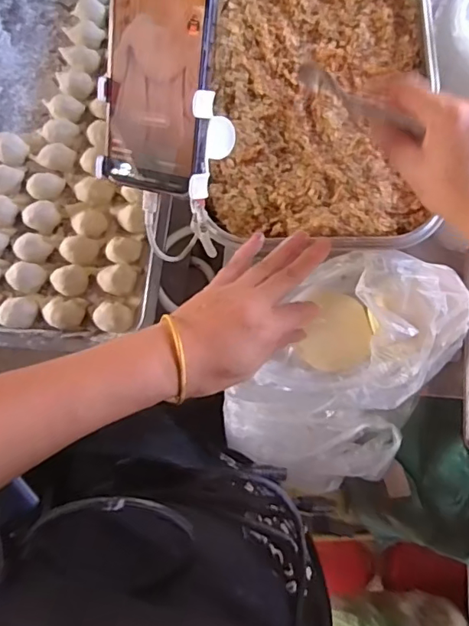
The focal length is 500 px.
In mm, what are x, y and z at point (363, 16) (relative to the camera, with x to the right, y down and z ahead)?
(130, -300, 455)

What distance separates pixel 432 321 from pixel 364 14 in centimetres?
31.2

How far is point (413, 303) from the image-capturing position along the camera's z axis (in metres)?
0.406

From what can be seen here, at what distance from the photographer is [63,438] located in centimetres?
32.6

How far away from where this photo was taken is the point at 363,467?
0.633 metres

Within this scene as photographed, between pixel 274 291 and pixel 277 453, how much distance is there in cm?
35.5

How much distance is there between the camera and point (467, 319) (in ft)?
1.353

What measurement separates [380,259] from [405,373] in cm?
10.6

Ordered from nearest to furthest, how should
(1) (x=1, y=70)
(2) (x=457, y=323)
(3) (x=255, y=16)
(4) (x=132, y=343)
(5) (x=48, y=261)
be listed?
(4) (x=132, y=343)
(2) (x=457, y=323)
(3) (x=255, y=16)
(5) (x=48, y=261)
(1) (x=1, y=70)

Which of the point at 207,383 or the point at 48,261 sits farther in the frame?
the point at 48,261

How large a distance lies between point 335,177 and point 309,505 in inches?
10.18

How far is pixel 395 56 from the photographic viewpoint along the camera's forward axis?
0.445 meters

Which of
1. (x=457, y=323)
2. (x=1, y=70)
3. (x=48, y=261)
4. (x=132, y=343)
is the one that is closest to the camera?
(x=132, y=343)

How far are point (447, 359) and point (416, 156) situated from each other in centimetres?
18.5

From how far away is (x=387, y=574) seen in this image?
95.2 centimetres

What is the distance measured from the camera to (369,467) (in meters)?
0.632

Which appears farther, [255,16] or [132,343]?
[255,16]

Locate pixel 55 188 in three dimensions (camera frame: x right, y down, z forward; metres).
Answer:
(-0.197, -0.141, 0.561)

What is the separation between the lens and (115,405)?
0.330m

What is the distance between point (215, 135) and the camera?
370 millimetres

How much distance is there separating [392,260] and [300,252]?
8.1 centimetres

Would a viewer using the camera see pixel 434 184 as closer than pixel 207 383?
Yes

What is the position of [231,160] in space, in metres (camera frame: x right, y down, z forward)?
(-0.002, -0.138, 0.435)
